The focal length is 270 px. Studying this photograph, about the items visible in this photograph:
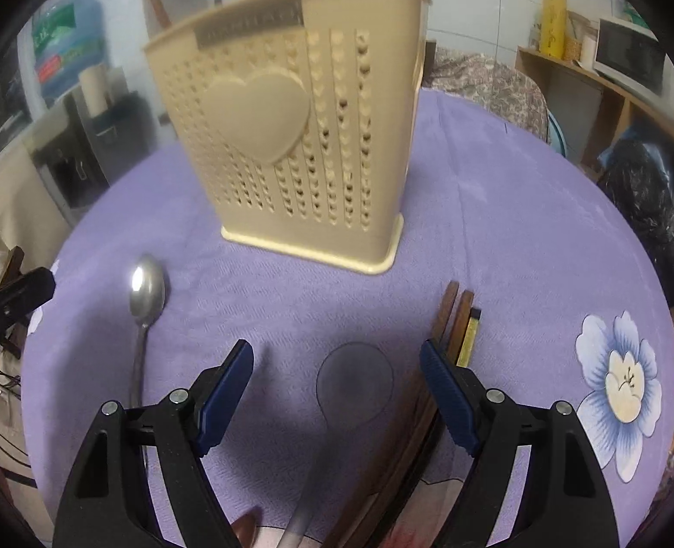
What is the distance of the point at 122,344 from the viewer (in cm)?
13.8

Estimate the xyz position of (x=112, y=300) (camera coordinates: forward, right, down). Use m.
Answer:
(0.161, -0.186, 0.022)

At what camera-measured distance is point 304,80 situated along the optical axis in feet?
0.260

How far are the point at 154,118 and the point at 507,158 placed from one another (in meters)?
1.015

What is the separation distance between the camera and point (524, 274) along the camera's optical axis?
0.156 meters

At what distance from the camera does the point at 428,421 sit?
0.106m

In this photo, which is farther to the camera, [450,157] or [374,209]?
[450,157]

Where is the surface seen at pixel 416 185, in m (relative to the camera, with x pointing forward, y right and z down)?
(0.218, 0.070, -0.078)

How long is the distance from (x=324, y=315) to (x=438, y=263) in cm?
8.2

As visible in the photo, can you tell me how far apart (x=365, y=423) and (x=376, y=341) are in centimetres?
4.4

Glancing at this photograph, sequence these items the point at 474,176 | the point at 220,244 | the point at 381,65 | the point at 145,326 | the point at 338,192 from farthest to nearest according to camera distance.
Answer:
the point at 474,176 → the point at 220,244 → the point at 145,326 → the point at 338,192 → the point at 381,65

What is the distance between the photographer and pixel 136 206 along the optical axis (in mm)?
239

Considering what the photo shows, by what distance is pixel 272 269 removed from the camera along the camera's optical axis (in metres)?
0.171

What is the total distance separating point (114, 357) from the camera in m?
0.131

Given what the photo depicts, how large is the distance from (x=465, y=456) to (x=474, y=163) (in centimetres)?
26.7

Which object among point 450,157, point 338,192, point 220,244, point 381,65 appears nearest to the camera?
point 381,65

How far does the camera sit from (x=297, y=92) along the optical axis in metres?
0.084

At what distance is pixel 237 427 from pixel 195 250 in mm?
136

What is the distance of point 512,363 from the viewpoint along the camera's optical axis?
0.121 metres

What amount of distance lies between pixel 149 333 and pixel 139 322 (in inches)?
0.59

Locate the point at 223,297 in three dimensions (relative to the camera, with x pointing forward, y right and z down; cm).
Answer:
(16.0, -7.3, 1.5)

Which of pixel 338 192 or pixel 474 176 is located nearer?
pixel 338 192

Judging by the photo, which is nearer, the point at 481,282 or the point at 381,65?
the point at 381,65
